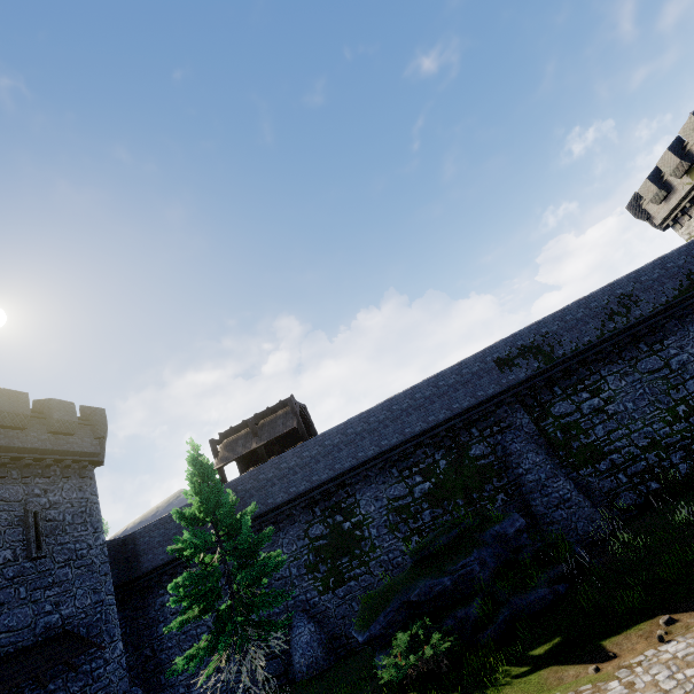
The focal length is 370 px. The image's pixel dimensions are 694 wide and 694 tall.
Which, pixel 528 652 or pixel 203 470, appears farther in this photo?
pixel 203 470

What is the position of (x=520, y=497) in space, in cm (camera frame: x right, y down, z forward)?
(892, 781, 1895)

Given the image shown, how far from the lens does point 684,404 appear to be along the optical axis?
18725 millimetres

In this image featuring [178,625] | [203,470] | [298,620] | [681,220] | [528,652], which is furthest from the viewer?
[681,220]

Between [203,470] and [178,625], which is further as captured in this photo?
[203,470]

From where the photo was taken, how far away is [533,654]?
10253mm

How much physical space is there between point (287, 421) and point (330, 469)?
442 centimetres

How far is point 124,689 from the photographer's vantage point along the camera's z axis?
51.9 feet

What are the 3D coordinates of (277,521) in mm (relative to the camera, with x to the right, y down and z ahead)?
(-4100, 10227, 21134)

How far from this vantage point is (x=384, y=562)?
19312mm

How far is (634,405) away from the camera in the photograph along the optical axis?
19185mm

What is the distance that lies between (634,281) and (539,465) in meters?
11.7

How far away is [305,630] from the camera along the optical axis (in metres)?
18.4

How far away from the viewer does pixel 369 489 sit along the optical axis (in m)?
20.7

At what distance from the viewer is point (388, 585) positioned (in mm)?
15488

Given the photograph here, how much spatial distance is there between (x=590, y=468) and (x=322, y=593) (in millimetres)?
15376

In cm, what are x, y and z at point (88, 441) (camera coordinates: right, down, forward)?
(-1445, 532, 2017)

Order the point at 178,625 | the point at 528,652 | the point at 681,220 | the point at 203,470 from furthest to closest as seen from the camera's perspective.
1. the point at 681,220
2. the point at 203,470
3. the point at 178,625
4. the point at 528,652

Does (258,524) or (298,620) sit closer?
(298,620)

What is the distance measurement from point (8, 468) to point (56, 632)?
7.19m

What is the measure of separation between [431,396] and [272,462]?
10.3 meters

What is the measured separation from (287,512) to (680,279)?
25.2m

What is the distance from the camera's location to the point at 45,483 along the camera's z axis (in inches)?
678
